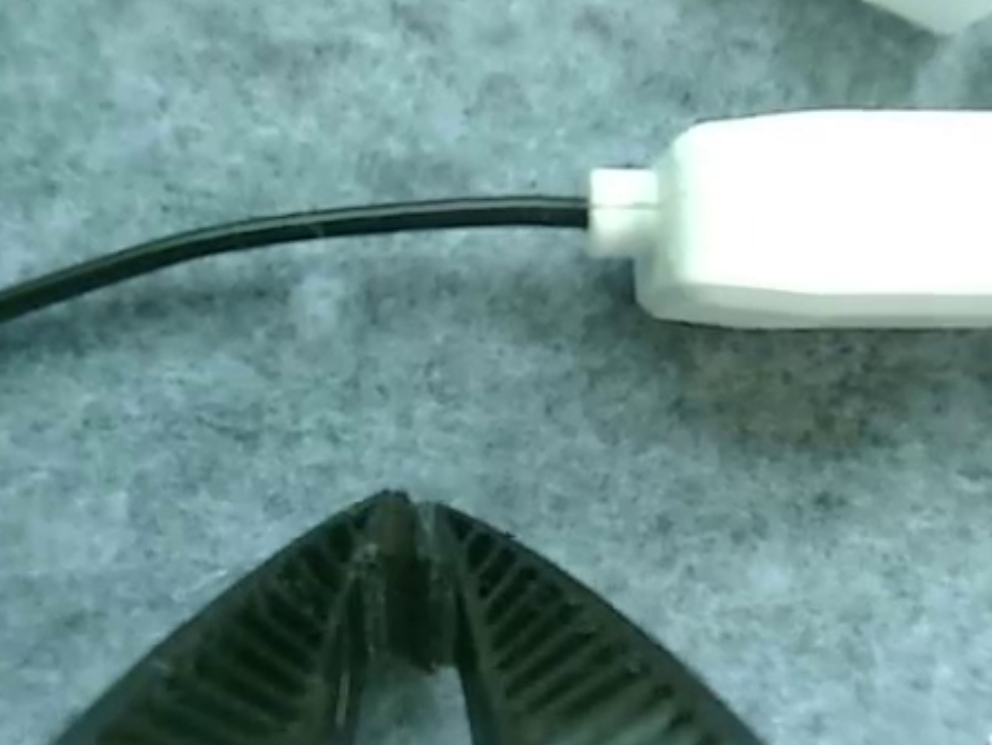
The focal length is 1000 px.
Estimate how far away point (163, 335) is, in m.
0.119
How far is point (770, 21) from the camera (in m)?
0.131
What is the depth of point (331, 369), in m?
0.121
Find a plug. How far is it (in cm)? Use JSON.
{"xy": [805, 217], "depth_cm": 10.3}
